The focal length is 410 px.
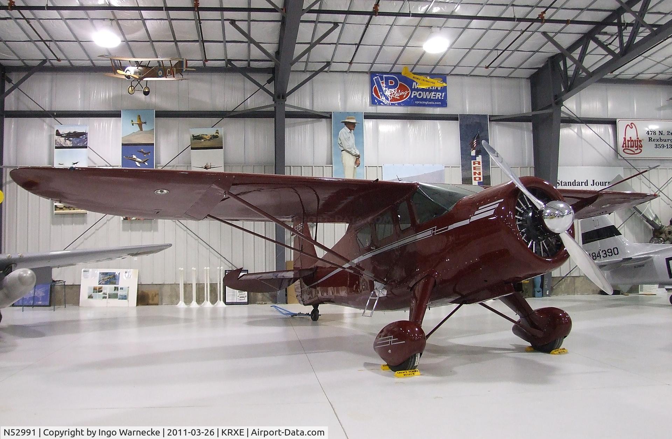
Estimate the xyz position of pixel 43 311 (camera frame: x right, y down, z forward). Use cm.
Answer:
(-845, 267, 1181)

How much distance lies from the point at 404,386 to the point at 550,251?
1.93 m

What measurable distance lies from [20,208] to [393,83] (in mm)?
13774

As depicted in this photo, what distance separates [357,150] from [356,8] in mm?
4774

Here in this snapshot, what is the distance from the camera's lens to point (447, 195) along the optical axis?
473cm

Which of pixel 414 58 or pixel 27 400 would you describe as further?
pixel 414 58

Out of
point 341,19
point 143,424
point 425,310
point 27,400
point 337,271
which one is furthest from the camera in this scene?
point 341,19

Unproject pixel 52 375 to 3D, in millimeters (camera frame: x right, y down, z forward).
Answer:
(-2884, 1587, 4160)

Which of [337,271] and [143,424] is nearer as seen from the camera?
[143,424]

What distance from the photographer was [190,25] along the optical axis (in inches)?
472

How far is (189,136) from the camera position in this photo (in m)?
14.6

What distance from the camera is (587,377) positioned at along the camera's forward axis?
12.4 ft

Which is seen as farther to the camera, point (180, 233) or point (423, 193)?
point (180, 233)

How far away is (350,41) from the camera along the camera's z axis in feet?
43.3

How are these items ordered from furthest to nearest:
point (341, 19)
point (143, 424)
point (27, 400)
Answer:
point (341, 19) → point (27, 400) → point (143, 424)

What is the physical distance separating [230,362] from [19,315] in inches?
356

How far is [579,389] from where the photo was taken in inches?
134

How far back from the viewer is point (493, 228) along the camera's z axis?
12.8 feet

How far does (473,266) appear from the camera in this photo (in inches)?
164

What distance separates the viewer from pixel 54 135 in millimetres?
14234

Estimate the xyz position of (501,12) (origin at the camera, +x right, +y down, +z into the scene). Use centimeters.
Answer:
(482, -602, 1189)

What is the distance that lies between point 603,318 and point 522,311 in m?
4.72

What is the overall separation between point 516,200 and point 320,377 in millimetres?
2552
